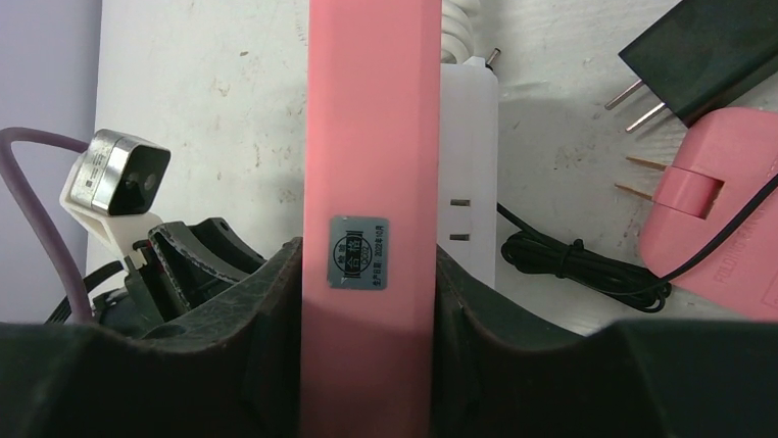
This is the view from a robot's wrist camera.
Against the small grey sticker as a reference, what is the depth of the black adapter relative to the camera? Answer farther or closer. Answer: farther
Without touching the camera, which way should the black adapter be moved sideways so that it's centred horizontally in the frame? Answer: left
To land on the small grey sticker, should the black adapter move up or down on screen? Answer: down
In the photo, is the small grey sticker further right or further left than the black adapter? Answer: left
